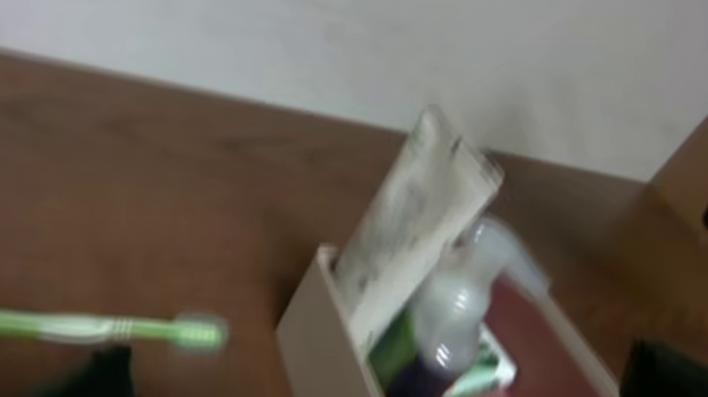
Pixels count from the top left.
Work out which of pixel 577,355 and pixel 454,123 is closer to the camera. pixel 577,355
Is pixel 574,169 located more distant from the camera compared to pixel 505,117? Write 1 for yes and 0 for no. 1
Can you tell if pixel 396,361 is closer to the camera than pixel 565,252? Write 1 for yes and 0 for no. 1
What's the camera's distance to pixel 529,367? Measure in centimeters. 41.0 cm
